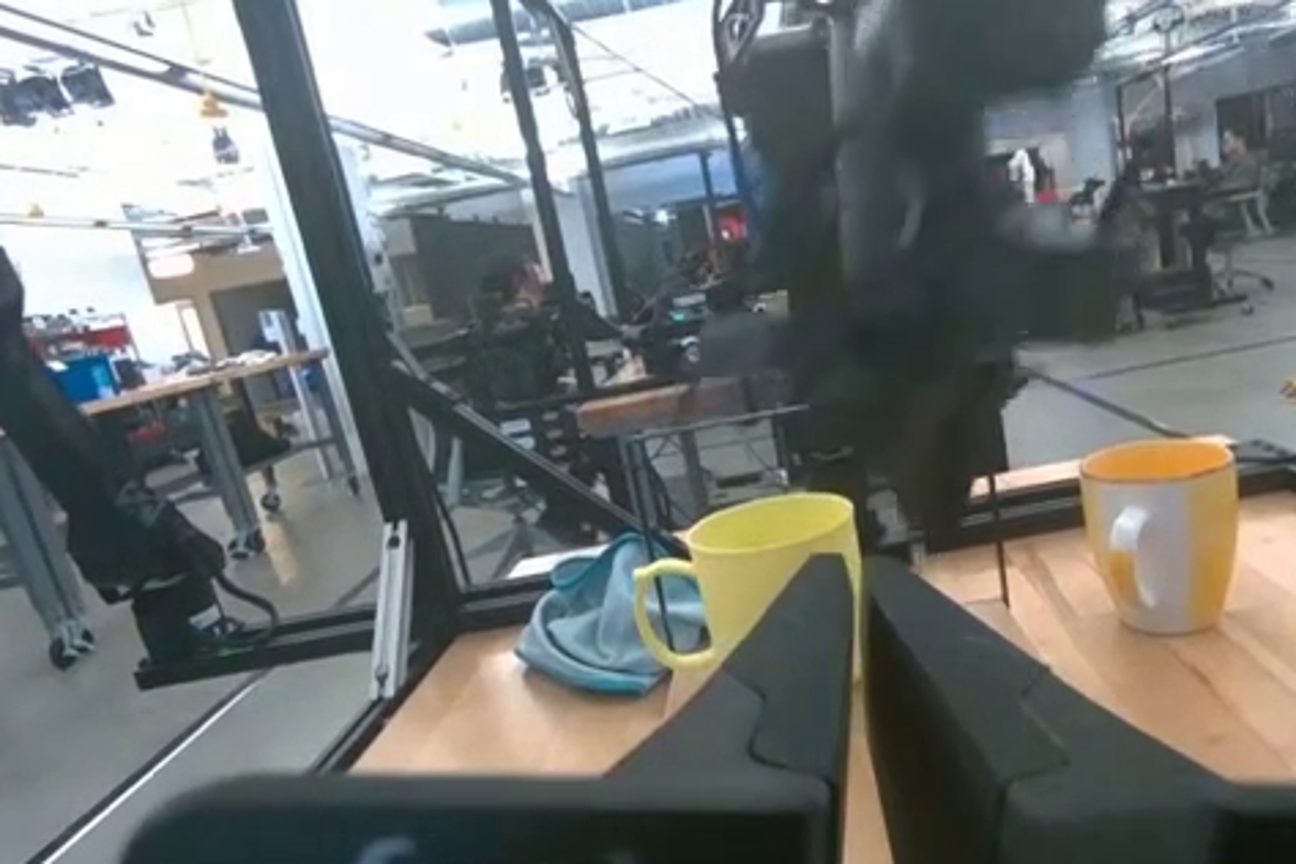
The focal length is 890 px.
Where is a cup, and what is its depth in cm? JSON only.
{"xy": [1157, 485], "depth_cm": 51.3}
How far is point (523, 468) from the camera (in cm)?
73.5
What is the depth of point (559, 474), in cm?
73.9
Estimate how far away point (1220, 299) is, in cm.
482.2
